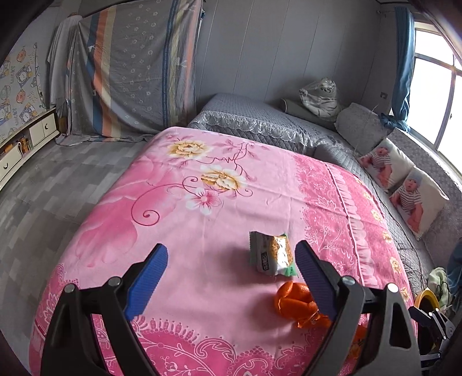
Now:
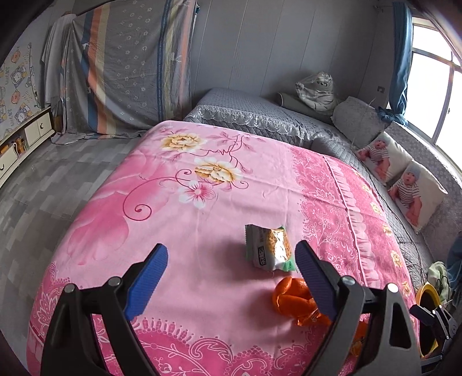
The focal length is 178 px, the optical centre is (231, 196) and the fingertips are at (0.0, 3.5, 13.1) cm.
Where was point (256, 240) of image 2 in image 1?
[260, 246]
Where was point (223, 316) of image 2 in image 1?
[227, 318]
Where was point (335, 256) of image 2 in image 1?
[335, 262]
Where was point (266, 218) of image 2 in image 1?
[269, 225]
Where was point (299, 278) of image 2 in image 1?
[300, 283]
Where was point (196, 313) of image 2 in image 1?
[201, 314]
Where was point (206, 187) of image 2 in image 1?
[211, 195]
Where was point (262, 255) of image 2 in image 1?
[265, 261]
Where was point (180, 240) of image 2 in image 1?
[187, 245]
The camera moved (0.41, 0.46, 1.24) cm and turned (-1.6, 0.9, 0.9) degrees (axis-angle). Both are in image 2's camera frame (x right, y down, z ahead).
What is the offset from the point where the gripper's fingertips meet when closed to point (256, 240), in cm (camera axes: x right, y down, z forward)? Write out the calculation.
Match in image 1: (260, 246)
Lens distortion: small
With the camera's turn undone = (260, 246) rotated by (1.6, -0.9, -0.9) degrees = (258, 240)
Parallax in x = 258 - 256 = 2 px, too small to triangulate
Estimated depth ≈ 22.7 cm
Right of the camera = (x - centre x) × depth / focal length = (256 - 231) × 22.7 / 178 = 3.2 cm
Down from the camera = (y - centre y) × depth / focal length = (240 - 196) × 22.7 / 178 = 5.6 cm
From the fingertips = (right, down, depth) - fingertips = (3.2, 5.6, 22.7) - (0.0, 3.5, 13.1) = (3.2, 2.1, 9.6) cm
If I closed now, would that point be between the fingertips? no
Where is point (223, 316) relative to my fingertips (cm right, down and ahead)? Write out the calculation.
Match in image 1: (227, 318)
Lens distortion: too large to triangulate
Estimated depth ≈ 16.9 cm
Right of the camera ≈ -0.9 cm
Down from the camera ≈ 13.6 cm
From the fingertips = (right, down, depth) - fingertips = (-0.9, 13.6, 16.9) - (0.0, 3.5, 13.1) = (-0.9, 10.1, 3.8) cm
If I closed now, would that point be between the fingertips? no
